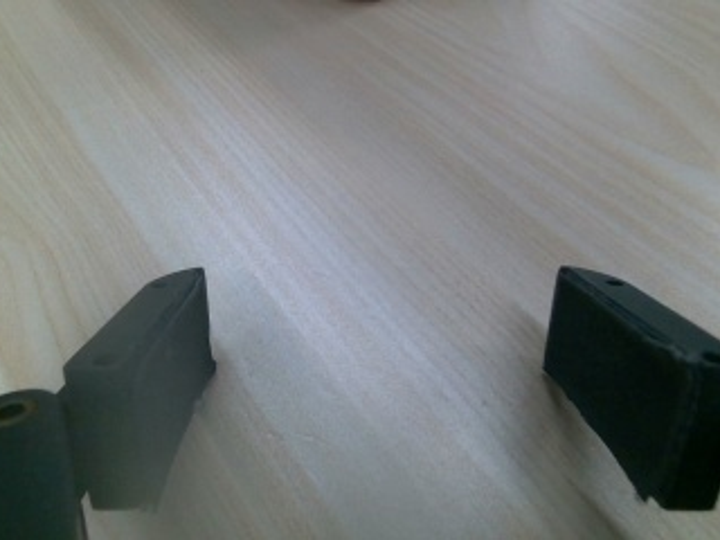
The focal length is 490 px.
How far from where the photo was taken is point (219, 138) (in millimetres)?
136

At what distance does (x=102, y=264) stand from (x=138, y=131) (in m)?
0.04

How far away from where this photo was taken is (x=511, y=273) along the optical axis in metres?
0.12

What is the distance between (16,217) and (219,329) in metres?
0.06

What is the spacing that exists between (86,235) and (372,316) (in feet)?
0.24

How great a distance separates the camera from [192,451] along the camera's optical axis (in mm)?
95

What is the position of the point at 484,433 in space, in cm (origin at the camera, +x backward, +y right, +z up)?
(-9.9, 2.5, -3.2)

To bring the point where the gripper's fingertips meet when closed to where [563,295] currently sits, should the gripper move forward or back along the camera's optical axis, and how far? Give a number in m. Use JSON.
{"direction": "back", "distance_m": 0.027}

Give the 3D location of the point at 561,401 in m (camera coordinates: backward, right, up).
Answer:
(-0.103, 0.041, -0.027)

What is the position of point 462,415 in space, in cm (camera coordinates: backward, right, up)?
(-10.0, 2.1, -2.9)

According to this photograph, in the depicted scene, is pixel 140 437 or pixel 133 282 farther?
pixel 133 282

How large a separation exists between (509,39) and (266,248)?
4.31 inches

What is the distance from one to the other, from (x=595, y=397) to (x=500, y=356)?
2.8 centimetres

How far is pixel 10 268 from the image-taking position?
0.11 metres

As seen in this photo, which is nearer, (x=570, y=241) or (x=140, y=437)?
(x=140, y=437)

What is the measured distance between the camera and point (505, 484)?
0.09 m

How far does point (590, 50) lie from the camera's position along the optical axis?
160mm

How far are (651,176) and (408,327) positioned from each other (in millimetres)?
80

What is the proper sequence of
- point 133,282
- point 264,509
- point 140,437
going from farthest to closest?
point 133,282
point 264,509
point 140,437

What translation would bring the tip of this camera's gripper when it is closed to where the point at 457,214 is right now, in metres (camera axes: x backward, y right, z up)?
(-0.013, 0.022, 0.020)

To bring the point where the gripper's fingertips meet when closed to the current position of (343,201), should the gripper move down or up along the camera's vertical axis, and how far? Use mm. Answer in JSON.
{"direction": "up", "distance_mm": 24}

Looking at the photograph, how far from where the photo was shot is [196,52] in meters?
0.15

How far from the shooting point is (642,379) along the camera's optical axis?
0.07m

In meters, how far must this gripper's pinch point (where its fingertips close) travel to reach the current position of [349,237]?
0.02

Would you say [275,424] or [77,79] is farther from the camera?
[77,79]

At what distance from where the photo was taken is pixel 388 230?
123 mm

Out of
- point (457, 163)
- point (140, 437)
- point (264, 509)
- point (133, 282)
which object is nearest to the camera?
point (140, 437)
